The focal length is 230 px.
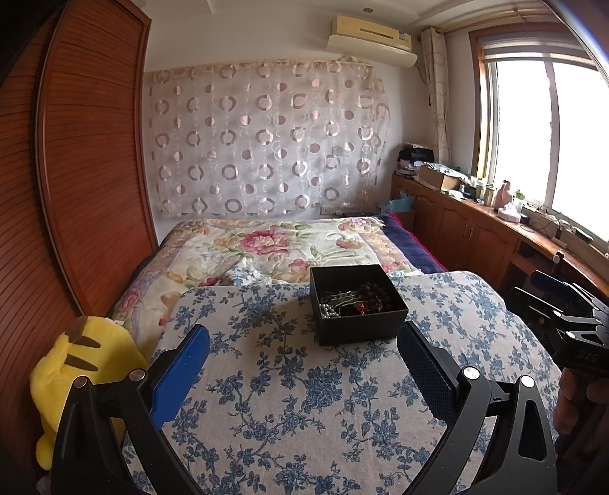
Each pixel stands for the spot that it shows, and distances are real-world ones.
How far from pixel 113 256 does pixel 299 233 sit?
99.9 centimetres

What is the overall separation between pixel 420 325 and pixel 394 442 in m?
0.206

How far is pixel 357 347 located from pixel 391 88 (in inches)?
96.09

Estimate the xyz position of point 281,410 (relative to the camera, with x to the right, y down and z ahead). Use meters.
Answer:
(-0.026, 0.175, 0.229)

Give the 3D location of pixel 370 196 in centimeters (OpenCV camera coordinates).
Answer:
(66.6, -62.8, 223.7)

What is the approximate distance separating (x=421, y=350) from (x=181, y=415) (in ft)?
0.899

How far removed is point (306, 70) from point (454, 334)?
7.258 feet

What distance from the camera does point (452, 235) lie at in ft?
4.876

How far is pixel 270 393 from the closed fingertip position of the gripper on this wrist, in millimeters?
180

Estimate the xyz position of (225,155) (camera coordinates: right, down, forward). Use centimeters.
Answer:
(-70.2, -92.1, 184.9)

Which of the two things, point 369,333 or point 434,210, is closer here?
point 369,333

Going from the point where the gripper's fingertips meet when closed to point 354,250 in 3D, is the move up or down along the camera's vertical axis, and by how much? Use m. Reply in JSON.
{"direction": "up", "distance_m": 0.078}

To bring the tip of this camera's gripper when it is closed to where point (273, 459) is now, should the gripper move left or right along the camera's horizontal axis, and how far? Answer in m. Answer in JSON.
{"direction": "left", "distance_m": 0.032}

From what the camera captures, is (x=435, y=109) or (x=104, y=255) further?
(x=435, y=109)

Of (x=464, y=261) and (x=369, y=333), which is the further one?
(x=464, y=261)

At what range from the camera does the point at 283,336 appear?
1.099ft

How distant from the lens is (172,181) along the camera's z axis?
1850 mm

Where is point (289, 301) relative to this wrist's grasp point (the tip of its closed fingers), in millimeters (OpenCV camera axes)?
(-26, 39, 276)

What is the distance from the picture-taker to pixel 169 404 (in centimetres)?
6.3

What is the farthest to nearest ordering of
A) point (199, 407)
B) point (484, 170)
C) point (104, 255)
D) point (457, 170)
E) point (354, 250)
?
point (457, 170)
point (484, 170)
point (354, 250)
point (104, 255)
point (199, 407)

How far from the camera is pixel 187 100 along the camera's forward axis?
1.521 meters

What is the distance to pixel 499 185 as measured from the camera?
4.510 ft

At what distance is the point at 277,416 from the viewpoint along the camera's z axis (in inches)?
8.75

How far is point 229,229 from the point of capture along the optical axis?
138.5cm

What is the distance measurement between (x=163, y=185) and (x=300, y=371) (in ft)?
7.270

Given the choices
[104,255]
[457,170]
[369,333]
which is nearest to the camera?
[369,333]

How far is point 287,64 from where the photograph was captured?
1.535m
